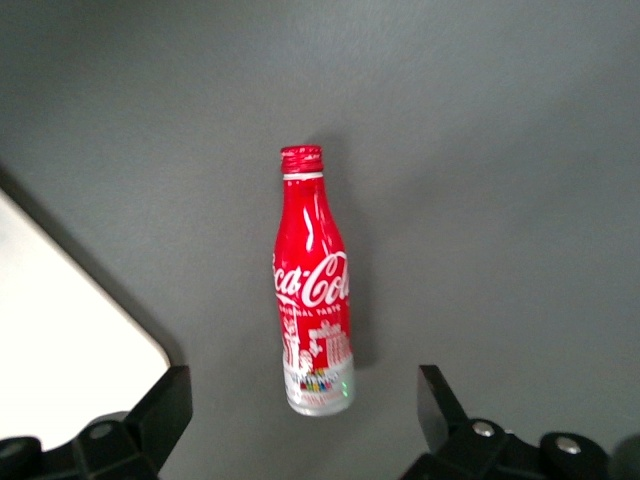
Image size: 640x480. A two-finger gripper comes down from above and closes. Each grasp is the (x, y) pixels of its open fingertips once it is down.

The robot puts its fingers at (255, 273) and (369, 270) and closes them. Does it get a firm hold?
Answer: Yes

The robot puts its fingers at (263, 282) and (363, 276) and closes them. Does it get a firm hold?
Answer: Yes

